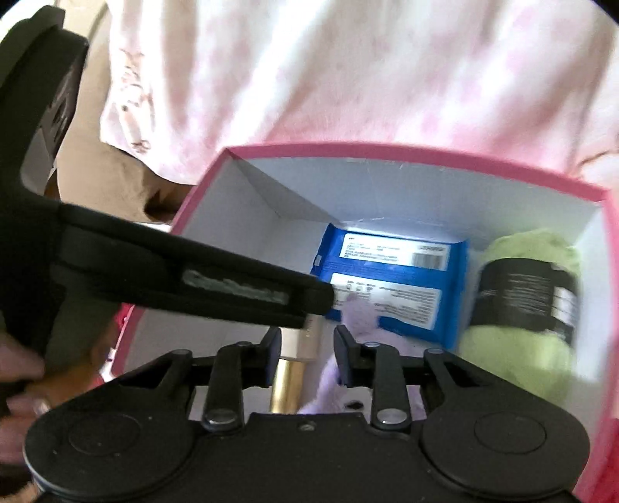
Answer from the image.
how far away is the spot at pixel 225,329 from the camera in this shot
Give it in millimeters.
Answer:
246 mm from the camera.
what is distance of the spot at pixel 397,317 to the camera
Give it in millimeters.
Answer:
193 mm, roughly.
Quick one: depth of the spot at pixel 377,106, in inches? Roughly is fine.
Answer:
Depth: 7 in.
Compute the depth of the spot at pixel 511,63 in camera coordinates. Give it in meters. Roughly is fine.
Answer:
Somewhere near 0.10 m.
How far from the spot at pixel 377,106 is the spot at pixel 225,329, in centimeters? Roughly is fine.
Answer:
It comes to 22 cm.
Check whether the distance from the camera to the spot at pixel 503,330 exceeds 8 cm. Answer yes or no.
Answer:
Yes
